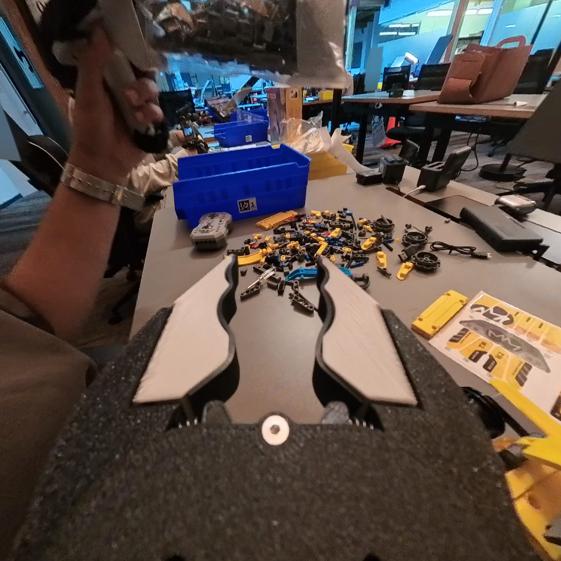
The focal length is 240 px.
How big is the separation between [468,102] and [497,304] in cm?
207.3

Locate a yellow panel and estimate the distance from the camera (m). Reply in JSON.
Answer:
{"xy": [438, 312], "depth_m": 0.282}

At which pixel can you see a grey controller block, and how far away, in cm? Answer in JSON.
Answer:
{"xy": [211, 230], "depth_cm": 42.8}

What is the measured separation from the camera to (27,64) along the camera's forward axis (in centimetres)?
340.1

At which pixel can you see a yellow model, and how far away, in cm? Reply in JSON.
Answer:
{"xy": [534, 473], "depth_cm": 11.8}

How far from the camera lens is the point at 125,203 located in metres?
0.29

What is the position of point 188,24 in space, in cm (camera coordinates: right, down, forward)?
(-7.2, -20.1, 18.5)

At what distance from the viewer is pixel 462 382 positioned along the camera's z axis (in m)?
0.23

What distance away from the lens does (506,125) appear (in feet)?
4.48

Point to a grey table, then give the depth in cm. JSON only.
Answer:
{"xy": [170, 249], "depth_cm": 45.7}

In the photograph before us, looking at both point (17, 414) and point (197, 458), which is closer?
point (197, 458)

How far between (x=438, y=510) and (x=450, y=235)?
19.11 inches

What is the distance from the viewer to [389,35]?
4.98 meters

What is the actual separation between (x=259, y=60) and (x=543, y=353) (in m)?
0.38

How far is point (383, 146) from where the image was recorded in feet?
12.63

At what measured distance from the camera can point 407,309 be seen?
0.30 meters

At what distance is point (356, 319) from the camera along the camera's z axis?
0.09m

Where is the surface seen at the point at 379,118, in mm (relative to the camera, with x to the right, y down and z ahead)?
(1306, -2130, 3100)

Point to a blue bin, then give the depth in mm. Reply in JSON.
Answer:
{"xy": [242, 182], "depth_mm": 475}

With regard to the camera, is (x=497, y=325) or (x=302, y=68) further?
(x=497, y=325)

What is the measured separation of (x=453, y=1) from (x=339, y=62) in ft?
24.94

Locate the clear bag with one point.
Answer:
(242, 39)
